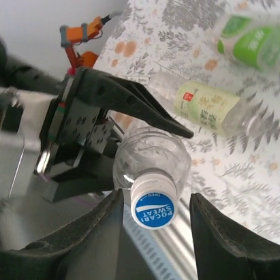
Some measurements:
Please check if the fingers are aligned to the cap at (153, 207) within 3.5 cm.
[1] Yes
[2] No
1
